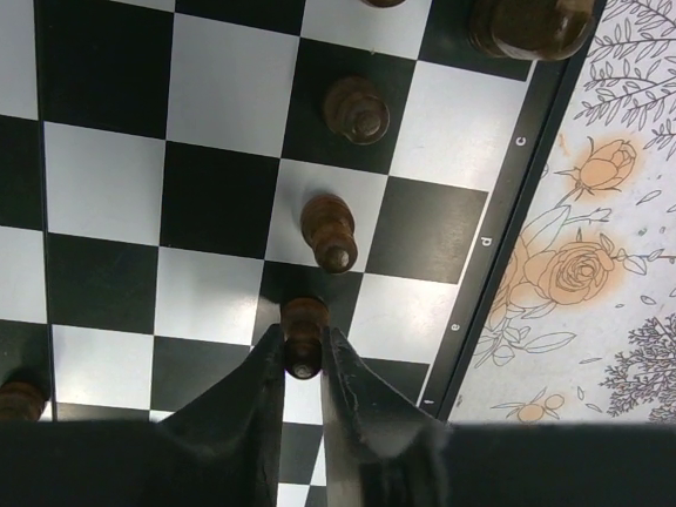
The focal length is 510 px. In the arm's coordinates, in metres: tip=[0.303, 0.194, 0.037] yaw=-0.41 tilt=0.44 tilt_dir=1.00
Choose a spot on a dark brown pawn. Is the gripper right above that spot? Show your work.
Dark brown pawn: at (304, 311)
Spot straight below the gripper: (304, 338)
Error right in the picture ~ 0.001 m
Error up in the picture ~ 0.004 m
Picture right, in the arm's axes = (cos(yaw), sin(yaw)) = (cos(-0.41), sin(-0.41)) = (0.917, -0.399)
Picture up, in the arm's axes = (-sin(yaw), cos(yaw)) = (0.399, 0.917)
Move = error right * picture right + error up * picture up = 0.001 * (0.917, -0.399) + 0.004 * (0.399, 0.917) = (0.003, 0.003) m
New position = tip + move = (0.303, 0.194) + (0.003, 0.003) = (0.306, 0.197) m
Length of the move = sqrt(0.003**2 + 0.003**2) = 0.004 m
Lined up (within 0.02 m)? 0.004 < 0.02, so yes
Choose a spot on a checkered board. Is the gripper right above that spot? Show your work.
Checkered board: at (73, 149)
Spot straight below the gripper: (304, 338)
Error right in the picture ~ -0.060 m
Error up in the picture ~ 0.053 m
Picture right, in the arm's axes = (cos(yaw), sin(yaw)) = (cos(-0.41), sin(-0.41)) = (0.917, -0.399)
Picture up, in the arm's axes = (-sin(yaw), cos(yaw)) = (0.399, 0.917)
Move = error right * picture right + error up * picture up = -0.060 * (0.917, -0.399) + 0.053 * (0.399, 0.917) = (-0.034, 0.073) m
New position = tip + move = (0.303, 0.194) + (-0.034, 0.073) = (0.269, 0.267) m
Length of the move = sqrt((-0.034)**2 + 0.073**2) = 0.081 m
Lined up (within 0.02 m)? 0.081 >= 0.02, so no
